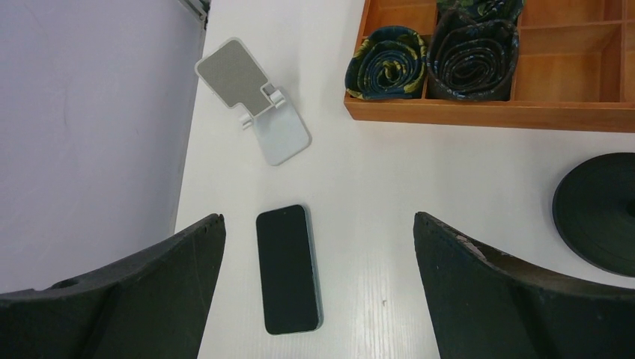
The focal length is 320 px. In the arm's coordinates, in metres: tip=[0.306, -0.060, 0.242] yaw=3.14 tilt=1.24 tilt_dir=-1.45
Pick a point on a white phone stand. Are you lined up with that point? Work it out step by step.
White phone stand: pixel (258, 112)
Spot straight below the gripper: (393, 261)
Gap right in the picture ≈ -0.151 m
Gap up in the picture ≈ 0.192 m
Picture right, in the arm's axes = (cos(yaw), sin(yaw)) = (cos(3.14), sin(3.14)) = (-1.000, 0.002)
Picture up, in the arm's axes = (-sin(yaw), cos(yaw)) = (-0.002, -1.000)
Move = gap right * picture right + gap up * picture up = -0.151 * (-1.000, 0.002) + 0.192 * (-0.002, -1.000) = (0.151, -0.192) m
New position = tip + move = (0.306, -0.060) + (0.151, -0.192) = (0.457, -0.252) m
Distance to move = sqrt(0.151^2 + (-0.192)^2) = 0.244 m
Lined up (within 0.02 m)? 0.244 >= 0.02, so no
